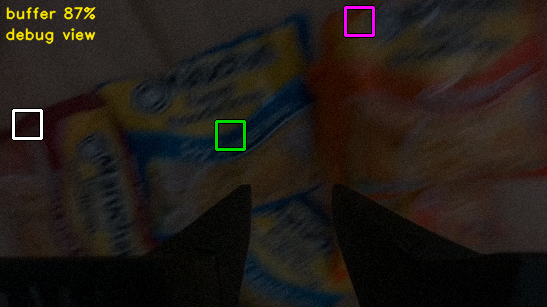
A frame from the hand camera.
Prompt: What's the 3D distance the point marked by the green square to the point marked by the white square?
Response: ~15.9 centimeters.

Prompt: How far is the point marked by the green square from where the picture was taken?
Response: ~18.7 centimeters.

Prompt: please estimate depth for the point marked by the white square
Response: ~20.8 centimeters.

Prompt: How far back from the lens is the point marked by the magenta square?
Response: ~14.8 centimeters.

